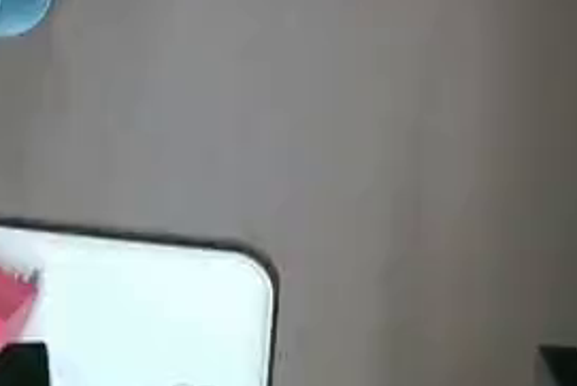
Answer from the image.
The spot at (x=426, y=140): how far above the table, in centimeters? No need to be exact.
Approx. 0cm.
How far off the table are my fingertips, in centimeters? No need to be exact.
Approx. 46cm.
